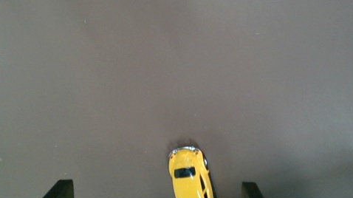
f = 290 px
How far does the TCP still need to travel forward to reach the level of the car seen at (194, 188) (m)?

I'd say 0.157 metres.

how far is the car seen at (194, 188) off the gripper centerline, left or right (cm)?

It's 3.0 centimetres right.

